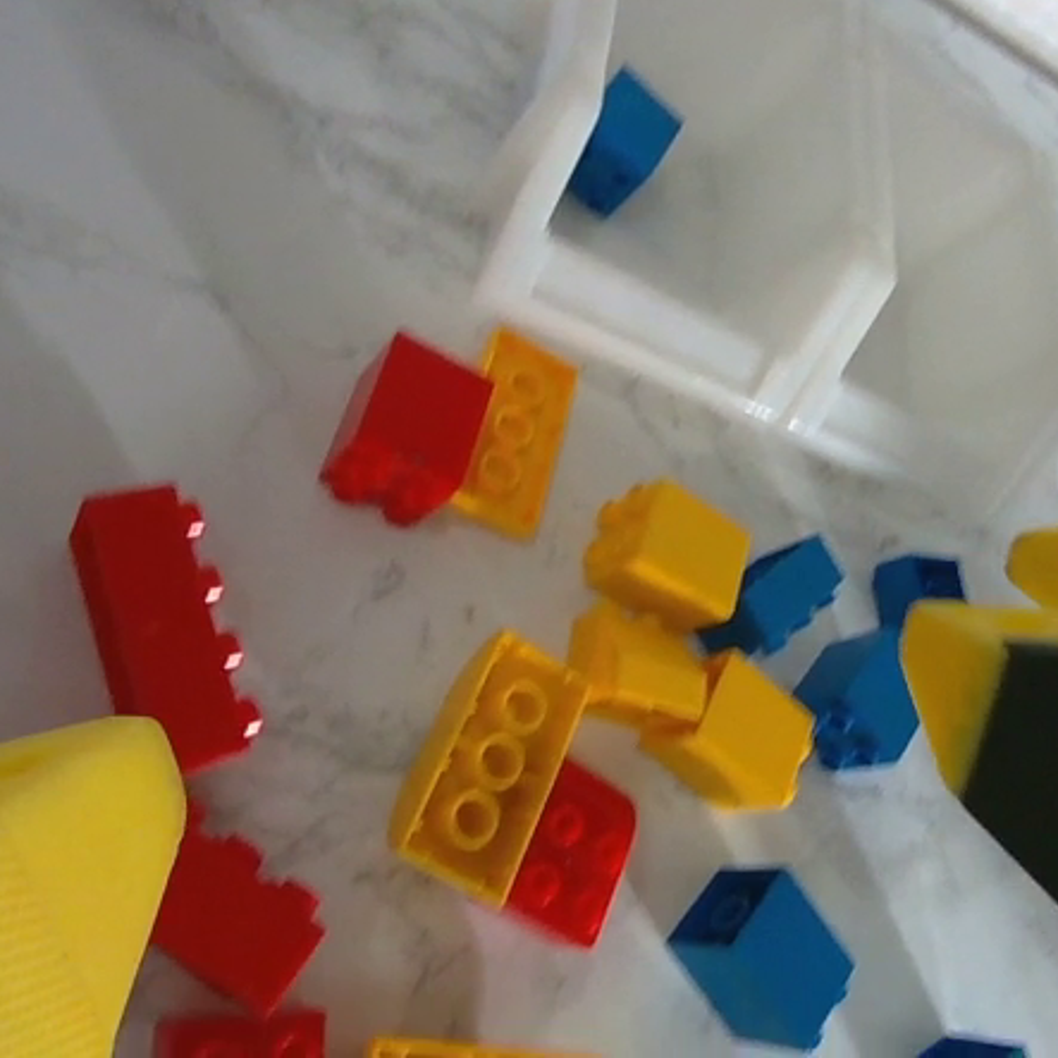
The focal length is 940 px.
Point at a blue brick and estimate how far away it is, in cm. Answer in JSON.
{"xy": [753, 944], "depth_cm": 25.9}
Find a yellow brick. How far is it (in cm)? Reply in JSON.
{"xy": [478, 784], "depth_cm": 24.1}
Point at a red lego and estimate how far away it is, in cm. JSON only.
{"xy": [149, 593], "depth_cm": 20.1}
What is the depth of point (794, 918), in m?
0.270
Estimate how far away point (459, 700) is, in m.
0.249
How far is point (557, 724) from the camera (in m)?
0.259
